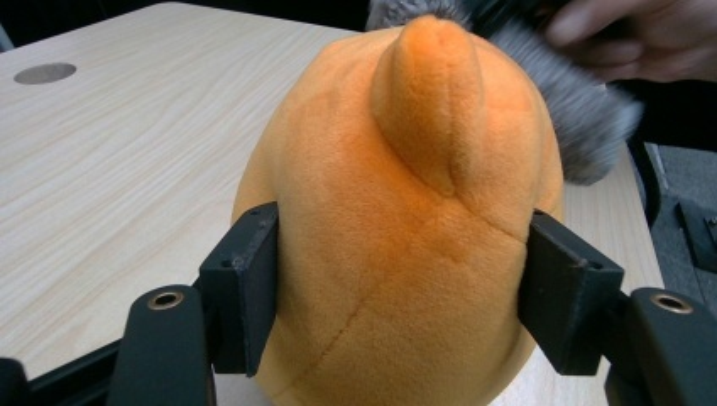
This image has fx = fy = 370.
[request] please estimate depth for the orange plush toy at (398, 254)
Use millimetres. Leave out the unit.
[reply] 71
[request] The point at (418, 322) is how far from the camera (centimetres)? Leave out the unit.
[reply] 7.2
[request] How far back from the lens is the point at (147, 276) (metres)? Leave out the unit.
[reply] 0.187
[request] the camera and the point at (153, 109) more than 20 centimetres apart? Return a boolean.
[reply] True
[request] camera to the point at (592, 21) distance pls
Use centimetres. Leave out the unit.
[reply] 17.5
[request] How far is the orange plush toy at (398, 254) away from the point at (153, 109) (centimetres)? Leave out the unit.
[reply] 31.2
